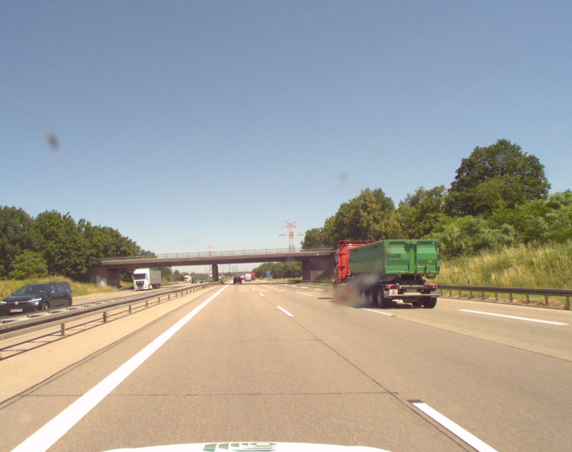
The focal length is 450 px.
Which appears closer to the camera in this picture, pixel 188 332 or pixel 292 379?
pixel 292 379

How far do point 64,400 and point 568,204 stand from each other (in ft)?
140

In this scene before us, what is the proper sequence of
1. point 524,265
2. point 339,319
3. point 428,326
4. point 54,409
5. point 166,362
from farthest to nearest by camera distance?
point 524,265, point 339,319, point 428,326, point 166,362, point 54,409

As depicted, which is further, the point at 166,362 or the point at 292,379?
the point at 166,362

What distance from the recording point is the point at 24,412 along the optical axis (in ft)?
15.2

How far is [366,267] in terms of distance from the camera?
79.4ft

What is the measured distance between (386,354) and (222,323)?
23.5 ft

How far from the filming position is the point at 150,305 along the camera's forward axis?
2436 cm

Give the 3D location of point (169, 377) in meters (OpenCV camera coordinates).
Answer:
(-1.84, 2.31, 6.61)

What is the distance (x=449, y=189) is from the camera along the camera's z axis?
77615mm

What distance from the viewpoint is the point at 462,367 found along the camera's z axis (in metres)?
7.43

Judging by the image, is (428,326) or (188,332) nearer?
(188,332)

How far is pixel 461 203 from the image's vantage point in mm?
74918

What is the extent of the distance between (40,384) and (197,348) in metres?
3.79

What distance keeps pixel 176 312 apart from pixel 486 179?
6702cm

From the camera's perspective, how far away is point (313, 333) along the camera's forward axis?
11.9 metres

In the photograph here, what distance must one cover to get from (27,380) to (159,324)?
799cm

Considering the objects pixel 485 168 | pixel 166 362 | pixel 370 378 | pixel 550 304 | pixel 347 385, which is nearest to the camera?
pixel 347 385

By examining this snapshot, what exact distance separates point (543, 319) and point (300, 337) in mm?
8951

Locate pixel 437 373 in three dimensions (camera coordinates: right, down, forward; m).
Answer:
(2.29, 2.27, 7.08)

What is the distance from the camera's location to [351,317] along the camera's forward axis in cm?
1649

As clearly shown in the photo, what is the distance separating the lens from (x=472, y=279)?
32.6m

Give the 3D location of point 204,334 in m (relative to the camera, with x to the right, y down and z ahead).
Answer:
(-2.23, 2.90, 11.71)
